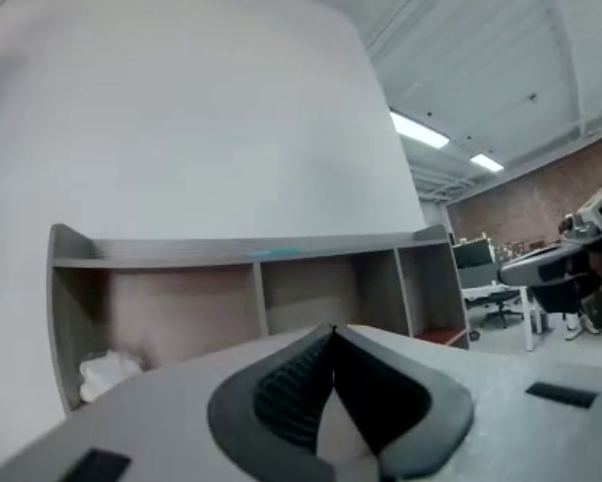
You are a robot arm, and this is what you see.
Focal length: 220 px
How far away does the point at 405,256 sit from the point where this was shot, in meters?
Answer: 0.653 meters
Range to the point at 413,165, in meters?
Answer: 3.280 meters
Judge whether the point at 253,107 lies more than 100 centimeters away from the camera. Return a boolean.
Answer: False
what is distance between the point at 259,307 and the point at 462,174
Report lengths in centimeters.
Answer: 530.2 centimeters
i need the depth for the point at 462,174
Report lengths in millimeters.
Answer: 3900 millimeters
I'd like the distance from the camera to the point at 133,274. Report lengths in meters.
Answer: 0.368 meters
